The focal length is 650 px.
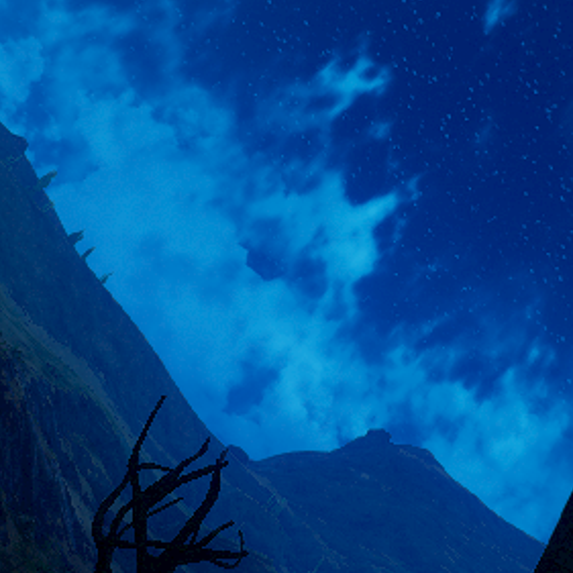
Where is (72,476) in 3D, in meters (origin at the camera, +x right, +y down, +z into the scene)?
(-13.82, 12.29, 44.68)

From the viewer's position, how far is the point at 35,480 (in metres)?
31.1

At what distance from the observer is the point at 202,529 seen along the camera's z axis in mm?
56376

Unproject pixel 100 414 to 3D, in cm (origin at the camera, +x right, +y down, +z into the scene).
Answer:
(-1534, 1064, 5688)

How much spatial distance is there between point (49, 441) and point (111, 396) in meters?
38.7

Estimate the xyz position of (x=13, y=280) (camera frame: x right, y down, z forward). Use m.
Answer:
(-29.87, -0.91, 74.66)

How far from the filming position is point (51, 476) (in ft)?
109

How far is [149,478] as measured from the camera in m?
63.7

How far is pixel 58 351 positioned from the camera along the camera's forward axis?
2835 inches

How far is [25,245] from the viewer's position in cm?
7867

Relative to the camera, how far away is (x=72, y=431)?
166ft

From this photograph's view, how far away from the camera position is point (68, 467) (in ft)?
146

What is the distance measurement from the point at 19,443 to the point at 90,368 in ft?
171

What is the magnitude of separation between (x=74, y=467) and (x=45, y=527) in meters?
16.1

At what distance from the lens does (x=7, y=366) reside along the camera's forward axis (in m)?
32.1
